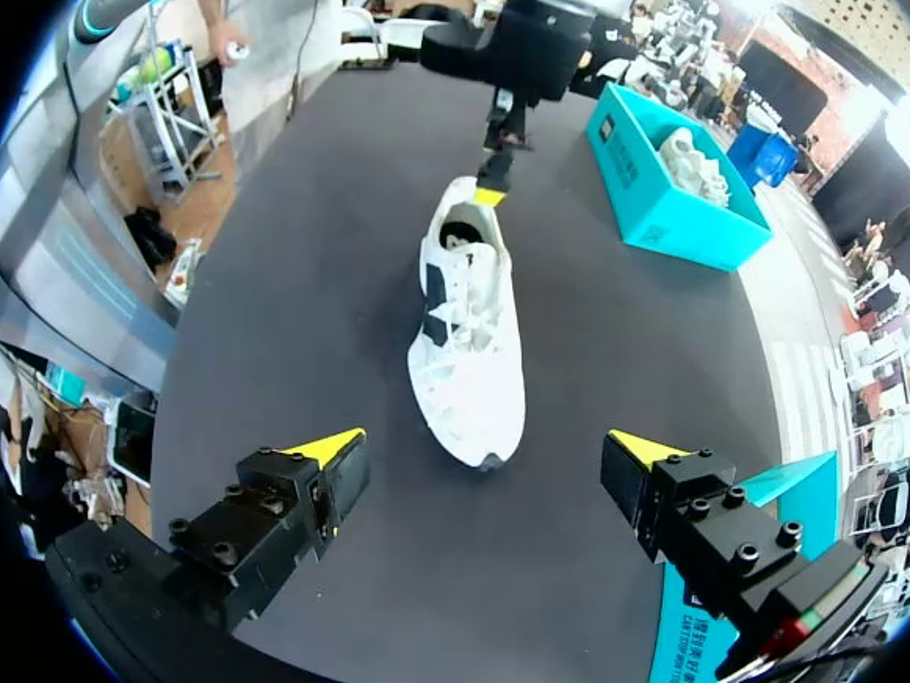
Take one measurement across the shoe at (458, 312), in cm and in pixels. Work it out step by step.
True span: about 8.6 cm
Opposite edges: (424, 314), (516, 309)
Span in the image = sqrt((516 - 424)^2 + (314 - 309)^2) = 92 px
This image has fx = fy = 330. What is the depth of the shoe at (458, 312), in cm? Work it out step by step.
Distance from the camera = focal length * true span / span in the image = 330 * 8.6 / 92 = 30.8 cm
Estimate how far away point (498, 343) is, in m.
0.290
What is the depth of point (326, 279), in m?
0.369
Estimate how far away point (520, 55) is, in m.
0.168
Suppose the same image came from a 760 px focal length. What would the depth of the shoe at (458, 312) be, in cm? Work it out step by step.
Distance from the camera = focal length * true span / span in the image = 760 * 8.6 / 92 = 71.0 cm
